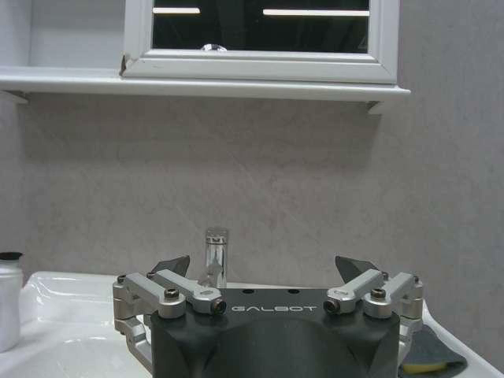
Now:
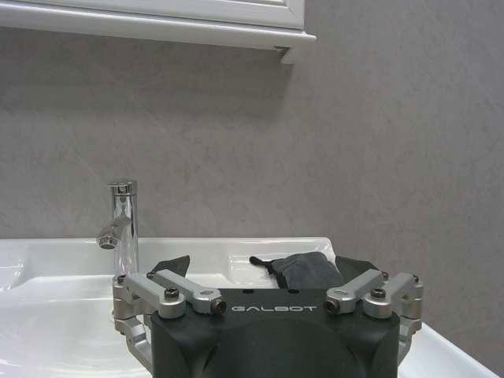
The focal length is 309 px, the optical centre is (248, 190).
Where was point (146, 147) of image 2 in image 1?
[236, 196]
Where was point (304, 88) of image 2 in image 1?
[393, 138]
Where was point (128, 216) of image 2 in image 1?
[220, 263]
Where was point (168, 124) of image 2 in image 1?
[257, 174]
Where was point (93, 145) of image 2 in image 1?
[188, 193]
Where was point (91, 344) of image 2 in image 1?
out of view
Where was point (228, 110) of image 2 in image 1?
[315, 161]
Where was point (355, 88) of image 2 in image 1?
[450, 136]
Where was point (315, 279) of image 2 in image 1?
[413, 345]
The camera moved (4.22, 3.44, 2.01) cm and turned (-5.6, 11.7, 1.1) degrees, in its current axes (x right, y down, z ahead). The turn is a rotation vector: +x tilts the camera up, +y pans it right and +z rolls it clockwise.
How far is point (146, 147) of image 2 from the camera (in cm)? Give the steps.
Match in image 1: (236, 196)
Lens distortion: small
Without the rotation = (236, 196) rotated by (5.6, -11.7, -1.1) degrees = (171, 166)
Disparity in x = 171 - 146 = 25 px
Pixels from centre = 171 - 248 = -77 px
Depth = (focal length · move right - pixels from centre · move ahead) / disparity = (309 · 4.22 - (-77) · 2.01) / 25 = (1303.98 - (-154.77)) / 25 = 1458.75 / 25 = 58.4 cm
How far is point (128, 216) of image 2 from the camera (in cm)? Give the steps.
Match in image 1: (220, 263)
Lens distortion: small
Without the rotation = (220, 263) rotated by (5.6, -11.7, -1.1) degrees = (157, 235)
Disparity in x = 157 - 128 = 29 px
Pixels from centre = 157 - 248 = -91 px
Depth = (focal length · move right - pixels from centre · move ahead) / disparity = (309 · 4.22 - (-91) · 2.01) / 29 = (1303.98 - (-182.91)) / 29 = 1486.89 / 29 = 51.3 cm
